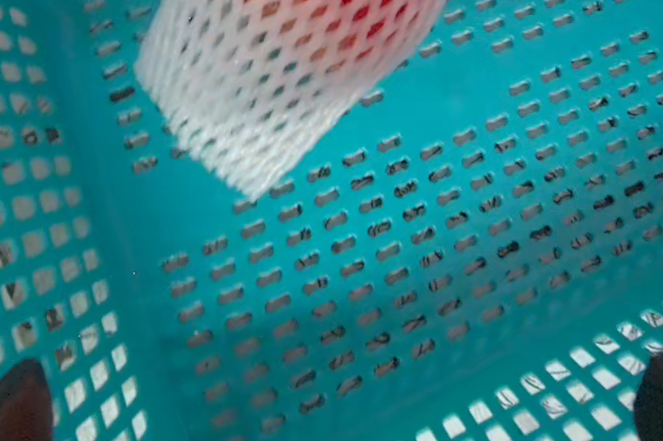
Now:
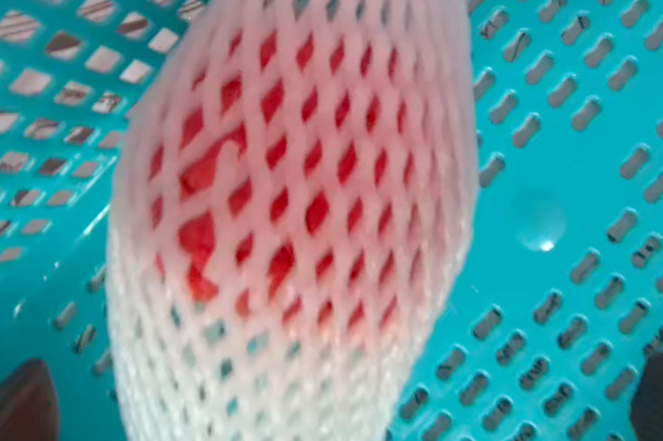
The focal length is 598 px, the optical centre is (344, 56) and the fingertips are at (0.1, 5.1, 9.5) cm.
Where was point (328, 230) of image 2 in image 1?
out of view
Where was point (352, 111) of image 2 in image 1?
out of view
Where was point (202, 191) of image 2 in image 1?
out of view
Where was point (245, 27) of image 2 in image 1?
out of view
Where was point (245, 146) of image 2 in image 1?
out of view
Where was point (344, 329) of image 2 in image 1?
[353, 15]
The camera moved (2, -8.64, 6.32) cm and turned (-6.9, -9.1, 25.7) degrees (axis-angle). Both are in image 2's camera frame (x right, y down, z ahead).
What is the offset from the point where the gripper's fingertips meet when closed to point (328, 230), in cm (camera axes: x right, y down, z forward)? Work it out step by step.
In image 1: out of view, so can't triangulate
Depth ≈ 10.9 cm
Right of the camera ≈ -0.3 cm
Down from the camera ≈ 3.0 cm
Offset = (right, down, depth) - fingertips = (-0.3, 3.0, 10.9) - (0.1, 5.1, 9.5) = (-0.4, -2.1, 1.4) cm
Between the fingers? no
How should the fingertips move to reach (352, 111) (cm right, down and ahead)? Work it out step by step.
In image 1: out of view, so can't triangulate
Depth ≈ 11.1 cm
Right of the camera = (x - centre x) · depth / focal length = (352 - 344) · 11.1 / 598 = 0.1 cm
Down from the camera = (y - centre y) · depth / focal length = (111 - 56) · 11.1 / 598 = 1.0 cm
Offset = (right, down, depth) - fingertips = (0.1, 1.0, 11.1) - (0.1, 5.1, 9.5) = (0.0, -4.1, 1.6) cm
Between the fingers? no
